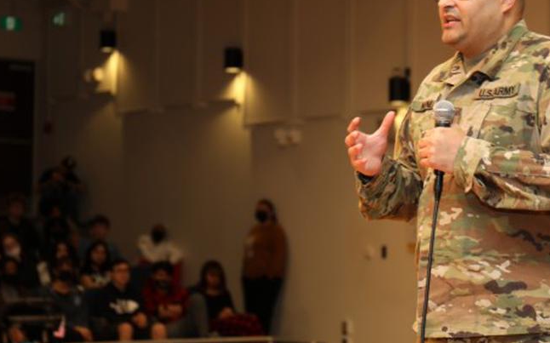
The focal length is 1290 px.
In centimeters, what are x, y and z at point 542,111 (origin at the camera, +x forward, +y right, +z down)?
(313, 65, -15)

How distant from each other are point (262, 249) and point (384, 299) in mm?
1745

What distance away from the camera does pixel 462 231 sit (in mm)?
3159

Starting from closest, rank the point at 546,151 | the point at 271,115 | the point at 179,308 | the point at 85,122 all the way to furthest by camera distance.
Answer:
the point at 546,151, the point at 179,308, the point at 271,115, the point at 85,122

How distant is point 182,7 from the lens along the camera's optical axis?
16.4 m

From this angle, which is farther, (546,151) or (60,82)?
(60,82)

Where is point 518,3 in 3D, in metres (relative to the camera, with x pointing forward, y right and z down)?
(3.31, 0.63, -0.43)

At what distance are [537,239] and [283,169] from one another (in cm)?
1134

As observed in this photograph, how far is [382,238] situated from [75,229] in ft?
15.9

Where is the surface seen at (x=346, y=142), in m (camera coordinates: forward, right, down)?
(3.32, 0.18, -0.07)

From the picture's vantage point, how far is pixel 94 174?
1812 cm

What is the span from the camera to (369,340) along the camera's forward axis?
13167mm

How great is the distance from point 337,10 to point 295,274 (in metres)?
2.92

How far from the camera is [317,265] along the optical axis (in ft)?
45.7

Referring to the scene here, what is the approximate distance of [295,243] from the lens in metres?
14.2

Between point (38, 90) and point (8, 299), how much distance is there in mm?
7567

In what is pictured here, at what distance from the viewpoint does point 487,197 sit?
3.01 metres

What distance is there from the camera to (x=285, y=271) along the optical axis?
47.1 ft

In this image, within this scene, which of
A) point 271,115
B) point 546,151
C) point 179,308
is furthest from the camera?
point 271,115

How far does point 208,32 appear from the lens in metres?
15.9

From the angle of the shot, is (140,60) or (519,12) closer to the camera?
(519,12)

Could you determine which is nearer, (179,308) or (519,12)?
(519,12)

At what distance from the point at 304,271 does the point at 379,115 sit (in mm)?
2092
